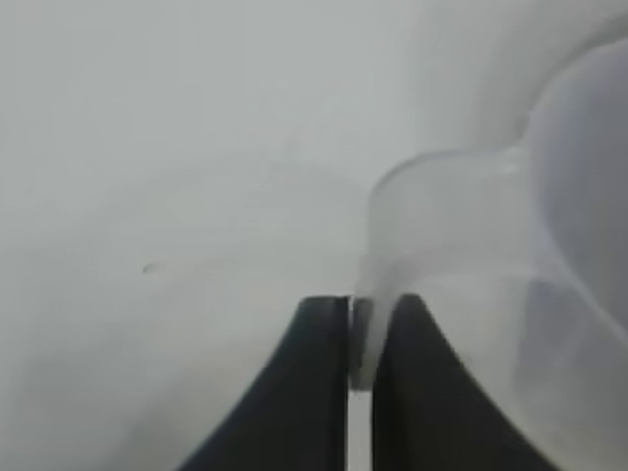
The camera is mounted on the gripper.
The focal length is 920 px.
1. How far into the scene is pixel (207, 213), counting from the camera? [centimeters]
Depth: 21.2 centimeters.
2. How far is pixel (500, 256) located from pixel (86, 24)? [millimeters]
Roughly 128 millimeters in a straight line.
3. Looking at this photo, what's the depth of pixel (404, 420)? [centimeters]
About 9.0 centimeters.
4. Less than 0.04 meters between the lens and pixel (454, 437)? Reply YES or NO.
NO
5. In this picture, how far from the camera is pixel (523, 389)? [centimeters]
It's 19.7 centimeters away.
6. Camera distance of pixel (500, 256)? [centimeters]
I'd estimate 20.7 centimeters.
